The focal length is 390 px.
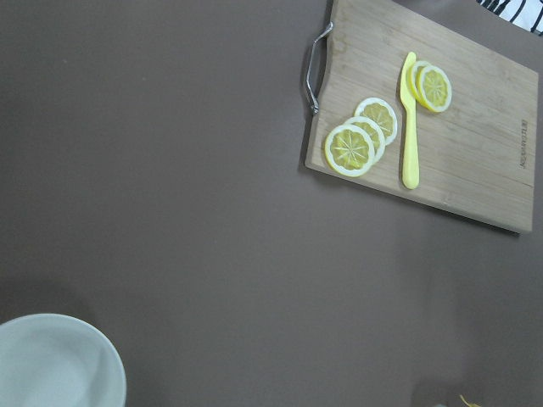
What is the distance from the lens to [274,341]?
1.323 ft

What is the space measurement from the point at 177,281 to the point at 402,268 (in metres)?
0.261

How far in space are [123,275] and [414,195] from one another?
1.088 feet

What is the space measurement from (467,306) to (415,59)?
315 mm

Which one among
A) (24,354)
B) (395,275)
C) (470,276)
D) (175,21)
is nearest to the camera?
(24,354)

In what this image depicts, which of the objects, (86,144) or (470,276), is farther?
(470,276)

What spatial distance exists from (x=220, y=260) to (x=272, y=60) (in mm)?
231

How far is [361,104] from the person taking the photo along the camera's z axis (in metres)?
0.453

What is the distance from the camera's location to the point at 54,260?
34.5cm

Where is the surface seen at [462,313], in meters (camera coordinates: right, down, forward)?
(0.237, 0.133, 0.489)

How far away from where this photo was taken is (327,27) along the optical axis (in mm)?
462

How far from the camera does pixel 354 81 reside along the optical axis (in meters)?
0.458

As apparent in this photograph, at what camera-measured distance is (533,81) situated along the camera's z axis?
567 mm

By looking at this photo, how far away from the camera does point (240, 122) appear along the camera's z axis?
1.386 feet

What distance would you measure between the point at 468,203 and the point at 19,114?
0.499 meters

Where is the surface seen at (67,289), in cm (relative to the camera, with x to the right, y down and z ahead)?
(-17.9, 7.3, 34.6)

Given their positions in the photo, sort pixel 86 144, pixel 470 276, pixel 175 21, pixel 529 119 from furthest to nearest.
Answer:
1. pixel 529 119
2. pixel 470 276
3. pixel 175 21
4. pixel 86 144

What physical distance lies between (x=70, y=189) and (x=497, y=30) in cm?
61.1

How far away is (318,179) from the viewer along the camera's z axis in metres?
0.445

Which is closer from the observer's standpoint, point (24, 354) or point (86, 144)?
point (24, 354)

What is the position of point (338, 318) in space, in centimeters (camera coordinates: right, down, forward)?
(7.2, 12.3, 43.1)

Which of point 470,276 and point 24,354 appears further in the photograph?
point 470,276

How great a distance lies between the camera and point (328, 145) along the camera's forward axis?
0.429 m
